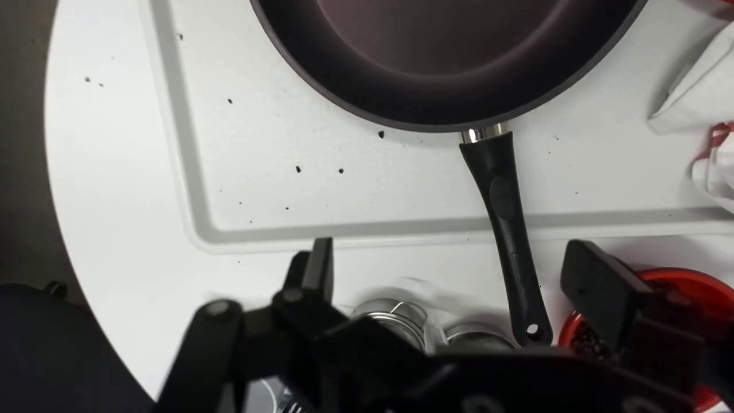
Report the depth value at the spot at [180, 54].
approximately 15.5 inches
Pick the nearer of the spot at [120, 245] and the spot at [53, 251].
the spot at [120, 245]
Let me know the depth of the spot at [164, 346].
approximately 19.7 inches
